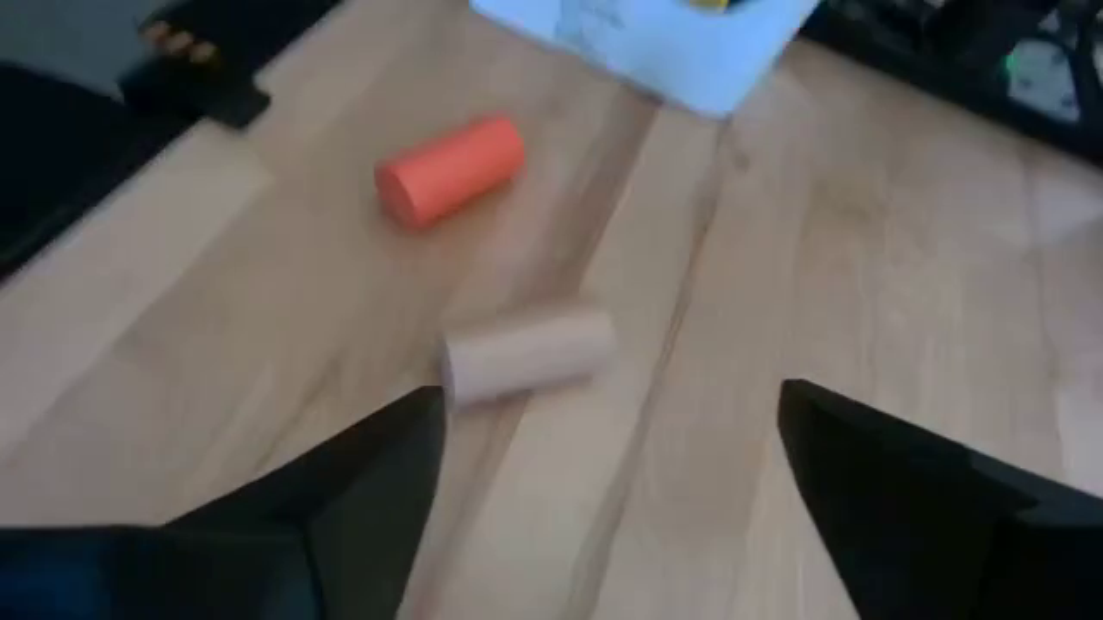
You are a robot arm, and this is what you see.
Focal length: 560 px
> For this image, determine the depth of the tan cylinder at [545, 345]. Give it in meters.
0.195 meters.
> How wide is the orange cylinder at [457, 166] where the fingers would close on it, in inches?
1.0 inches.
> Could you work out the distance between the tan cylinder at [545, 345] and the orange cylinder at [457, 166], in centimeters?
8.7 centimeters.
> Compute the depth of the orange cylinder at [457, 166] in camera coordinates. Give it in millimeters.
229 millimeters.
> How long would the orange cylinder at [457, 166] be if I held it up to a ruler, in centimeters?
6.6 centimeters.
